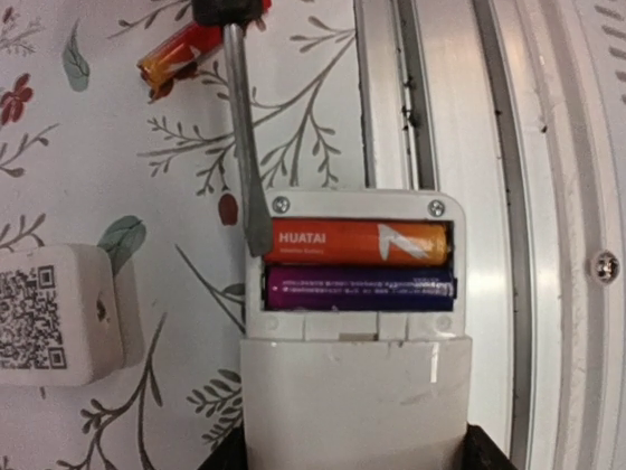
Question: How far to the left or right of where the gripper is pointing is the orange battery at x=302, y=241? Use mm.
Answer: 12 mm to the left.

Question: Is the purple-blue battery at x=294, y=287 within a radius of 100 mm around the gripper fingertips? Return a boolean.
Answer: True

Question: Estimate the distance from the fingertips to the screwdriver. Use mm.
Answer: 105 mm.

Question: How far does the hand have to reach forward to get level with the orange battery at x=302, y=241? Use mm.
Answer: 14 mm.

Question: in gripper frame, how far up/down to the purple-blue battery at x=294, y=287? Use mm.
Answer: 44 mm up.

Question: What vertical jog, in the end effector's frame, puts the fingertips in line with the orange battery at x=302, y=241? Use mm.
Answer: 54 mm up.

